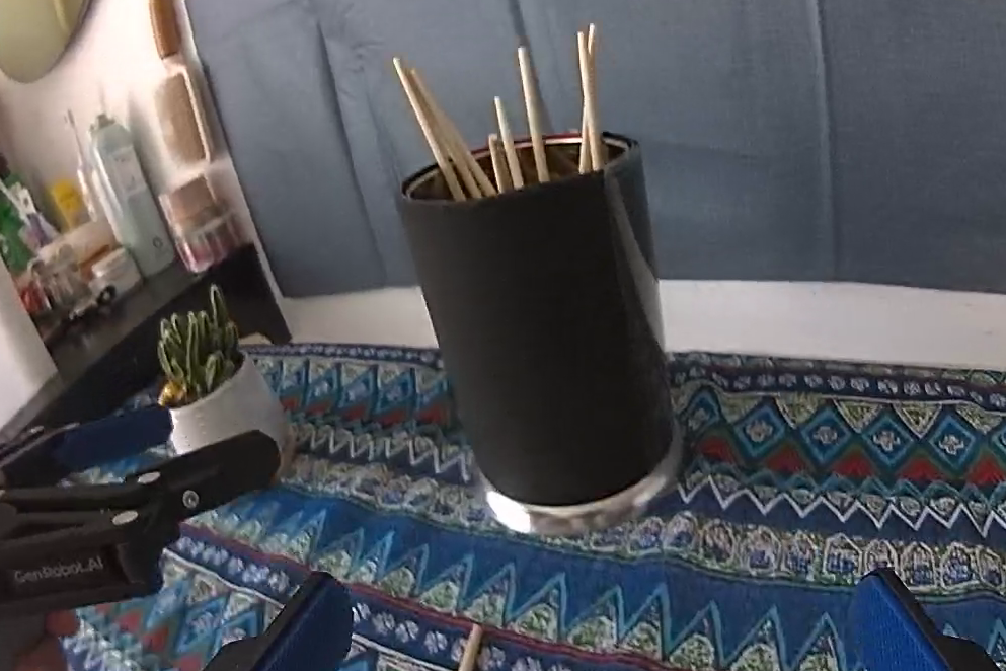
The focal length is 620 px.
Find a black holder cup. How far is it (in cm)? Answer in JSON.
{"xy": [541, 278], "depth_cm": 22.9}
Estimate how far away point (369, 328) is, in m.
0.606
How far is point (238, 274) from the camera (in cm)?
60.6
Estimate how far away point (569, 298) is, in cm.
23.6
